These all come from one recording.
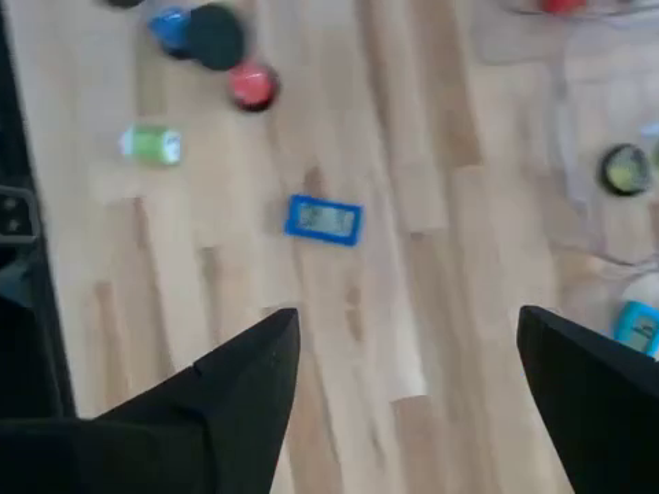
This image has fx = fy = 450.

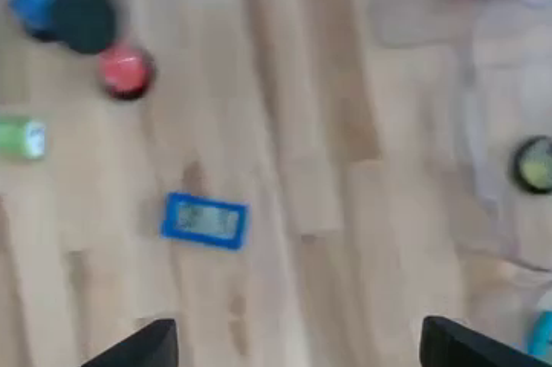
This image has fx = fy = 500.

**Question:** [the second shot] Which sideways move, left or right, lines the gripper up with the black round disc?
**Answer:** left

